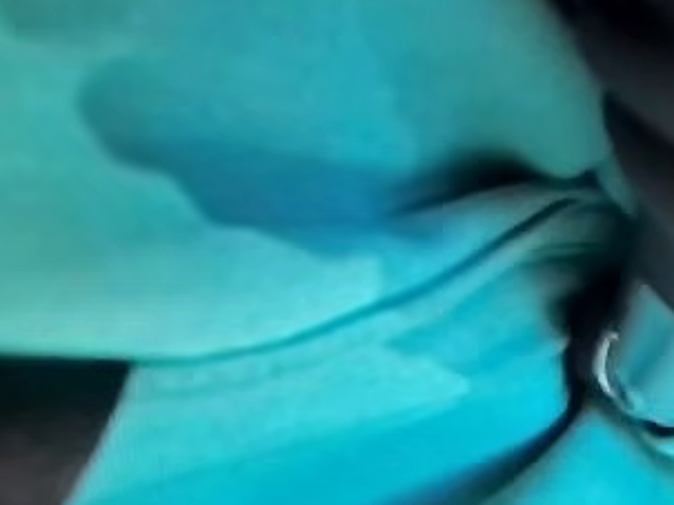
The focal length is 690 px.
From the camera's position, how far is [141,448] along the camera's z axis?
113 millimetres

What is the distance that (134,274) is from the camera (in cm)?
9.3

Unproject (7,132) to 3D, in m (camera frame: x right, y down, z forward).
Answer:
(-0.047, -0.017, 0.111)

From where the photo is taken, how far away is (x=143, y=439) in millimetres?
114

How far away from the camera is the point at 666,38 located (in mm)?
80

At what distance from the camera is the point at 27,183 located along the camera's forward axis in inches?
4.03

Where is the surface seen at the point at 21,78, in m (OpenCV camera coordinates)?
(-0.044, -0.025, 0.108)

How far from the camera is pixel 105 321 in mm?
99

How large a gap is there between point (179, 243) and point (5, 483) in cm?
4.9

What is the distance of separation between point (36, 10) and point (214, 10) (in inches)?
0.84

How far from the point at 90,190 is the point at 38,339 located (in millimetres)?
21

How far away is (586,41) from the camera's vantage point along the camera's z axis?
3.74 inches

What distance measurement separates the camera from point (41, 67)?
10.1 cm

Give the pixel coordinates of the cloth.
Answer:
(176, 125)
